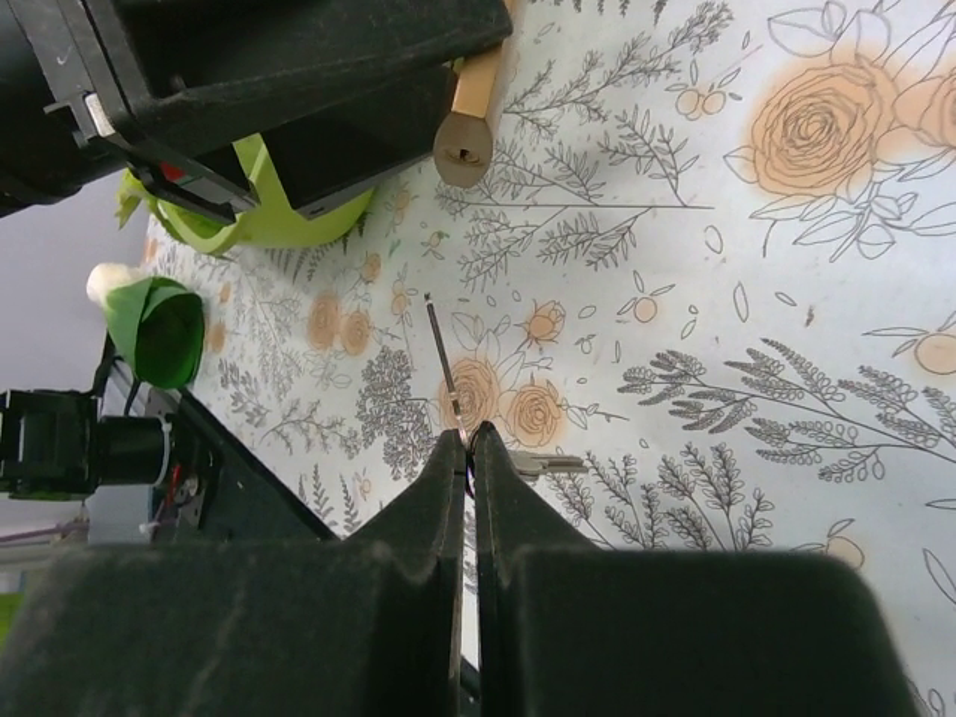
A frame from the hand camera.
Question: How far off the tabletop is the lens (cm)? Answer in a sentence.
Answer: The camera is at 19.1 centimetres.

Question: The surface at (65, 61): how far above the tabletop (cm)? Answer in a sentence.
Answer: It's 17.4 centimetres up.

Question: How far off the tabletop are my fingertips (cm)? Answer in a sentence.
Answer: The drop is 8.6 centimetres.

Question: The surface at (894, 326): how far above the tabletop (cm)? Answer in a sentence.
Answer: Its height is 0.0 centimetres.

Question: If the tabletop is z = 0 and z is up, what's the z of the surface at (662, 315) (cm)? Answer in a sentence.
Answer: It's 0.0 centimetres up.

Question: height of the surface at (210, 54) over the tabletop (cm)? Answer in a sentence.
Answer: It's 15.2 centimetres up.

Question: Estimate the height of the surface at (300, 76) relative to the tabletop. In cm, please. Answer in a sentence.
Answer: It's 13.9 centimetres up.

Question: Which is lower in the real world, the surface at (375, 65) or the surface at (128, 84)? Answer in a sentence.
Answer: The surface at (375, 65) is lower.

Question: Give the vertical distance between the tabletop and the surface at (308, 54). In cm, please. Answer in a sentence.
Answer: It's 13.6 centimetres up.

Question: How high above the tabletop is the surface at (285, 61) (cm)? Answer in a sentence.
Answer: It's 14.0 centimetres up.

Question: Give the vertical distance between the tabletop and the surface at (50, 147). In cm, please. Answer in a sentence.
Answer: Its height is 17.1 centimetres.

